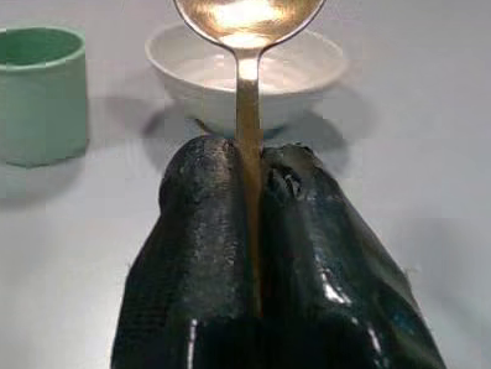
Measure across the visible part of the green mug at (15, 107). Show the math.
Actual size ≈ 10.2 cm
Edges: (11, 30), (19, 164)
Size in the image = √((19 − 11)² + (164 − 30)²) = 134 px
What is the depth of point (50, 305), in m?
0.269
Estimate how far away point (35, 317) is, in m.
0.262
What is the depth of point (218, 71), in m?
0.451
